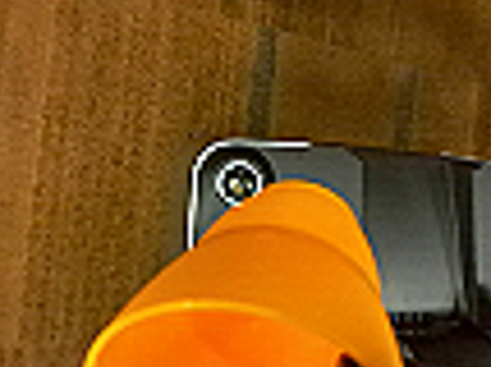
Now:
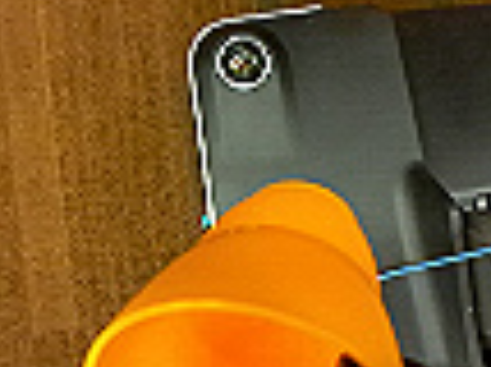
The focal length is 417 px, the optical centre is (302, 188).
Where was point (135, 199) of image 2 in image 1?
[100, 239]
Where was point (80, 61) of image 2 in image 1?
[76, 102]
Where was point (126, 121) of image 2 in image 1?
[108, 165]
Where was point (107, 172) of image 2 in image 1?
[79, 208]
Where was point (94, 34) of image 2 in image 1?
[95, 80]
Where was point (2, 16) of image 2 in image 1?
[9, 44]
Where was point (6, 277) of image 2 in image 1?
out of view
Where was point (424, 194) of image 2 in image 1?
hidden
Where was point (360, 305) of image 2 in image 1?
on the gripper
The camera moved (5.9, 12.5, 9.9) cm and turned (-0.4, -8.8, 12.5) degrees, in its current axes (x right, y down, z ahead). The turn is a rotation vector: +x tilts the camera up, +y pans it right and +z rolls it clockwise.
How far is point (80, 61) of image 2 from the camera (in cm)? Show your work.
In image 1: (76, 102)
Lens distortion: small
Without the rotation = (76, 102) rotated by (0.4, 8.8, -12.5) degrees = (140, 146)
Disparity in y = 146 − 61 = 85 px
Pixels from centre = 146 − 188 = -42 px
Depth = (focal length × move down − pixels from centre × move ahead) / disparity = (417 × 12.5 − (-42) × 9.9) / 85 = (5212.5 − (-415.8)) / 85 = 5628.3 / 85 = 66.2 cm
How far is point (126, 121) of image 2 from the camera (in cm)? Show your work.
In image 1: (108, 165)
Lens distortion: small
Without the rotation = (108, 165) rotated by (0.4, 8.8, -12.5) degrees = (180, 197)
Disparity in y = 197 − 121 = 76 px
Pixels from centre = 197 − 188 = 9 px
Depth = (focal length × move down − pixels from centre × move ahead) / disparity = (417 × 12.5 − 9 × 9.9) / 76 = (5212.5 − 89.1) / 76 = 5123.4 / 76 = 67.4 cm
